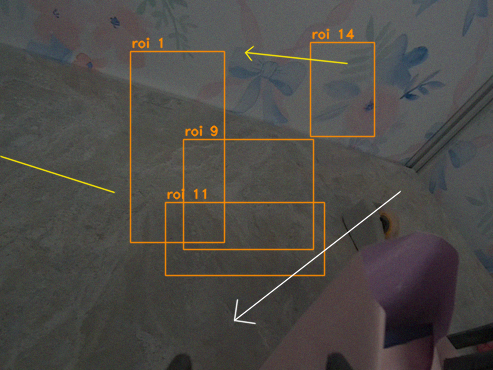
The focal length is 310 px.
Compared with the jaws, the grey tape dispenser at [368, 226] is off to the right.
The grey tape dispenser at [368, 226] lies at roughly forty-five centimetres from the camera.
